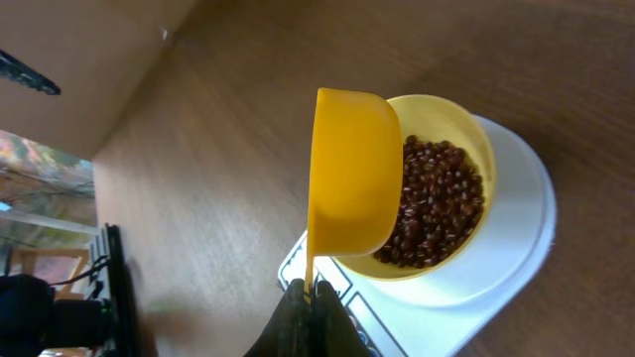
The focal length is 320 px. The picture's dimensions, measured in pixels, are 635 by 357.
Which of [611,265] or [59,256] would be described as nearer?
[611,265]

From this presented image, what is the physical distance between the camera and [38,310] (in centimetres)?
38.4

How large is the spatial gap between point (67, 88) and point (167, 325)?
646mm

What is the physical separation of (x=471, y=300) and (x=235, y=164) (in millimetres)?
341

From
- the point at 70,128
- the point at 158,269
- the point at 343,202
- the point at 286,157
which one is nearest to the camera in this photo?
the point at 343,202

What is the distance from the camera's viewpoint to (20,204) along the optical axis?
2.01 metres

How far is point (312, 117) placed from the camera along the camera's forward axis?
0.39 meters

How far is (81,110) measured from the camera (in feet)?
2.57

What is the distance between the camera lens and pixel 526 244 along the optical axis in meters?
0.19

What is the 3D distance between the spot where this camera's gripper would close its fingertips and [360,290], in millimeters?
170

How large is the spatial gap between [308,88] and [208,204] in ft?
0.69

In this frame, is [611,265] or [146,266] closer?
[611,265]

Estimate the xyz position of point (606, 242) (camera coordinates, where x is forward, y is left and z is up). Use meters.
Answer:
(0.194, -0.178, -0.039)

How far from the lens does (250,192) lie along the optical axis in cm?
40.9

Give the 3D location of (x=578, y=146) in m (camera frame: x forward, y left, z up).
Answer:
(0.219, -0.181, 0.022)

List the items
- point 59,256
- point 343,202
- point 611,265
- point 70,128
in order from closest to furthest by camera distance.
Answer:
point 343,202, point 611,265, point 70,128, point 59,256

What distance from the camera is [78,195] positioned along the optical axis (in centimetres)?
222.9

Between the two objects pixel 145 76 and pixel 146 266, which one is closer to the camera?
pixel 146 266

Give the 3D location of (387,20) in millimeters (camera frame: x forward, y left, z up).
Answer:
(371, -84, 183)

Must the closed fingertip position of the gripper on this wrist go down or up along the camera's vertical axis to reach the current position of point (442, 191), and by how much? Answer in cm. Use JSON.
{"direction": "up", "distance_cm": 2.6}

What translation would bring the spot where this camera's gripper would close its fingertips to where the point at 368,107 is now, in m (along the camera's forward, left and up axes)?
(0.021, -0.019, 0.060)

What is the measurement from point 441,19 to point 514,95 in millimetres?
122

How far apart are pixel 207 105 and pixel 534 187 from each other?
19.72 inches

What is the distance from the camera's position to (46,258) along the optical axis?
2.00m

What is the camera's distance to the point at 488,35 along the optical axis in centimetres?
28.8

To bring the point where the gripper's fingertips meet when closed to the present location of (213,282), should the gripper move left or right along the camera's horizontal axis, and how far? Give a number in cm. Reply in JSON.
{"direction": "left", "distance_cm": 12.3}

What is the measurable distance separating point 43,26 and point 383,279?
2.832ft
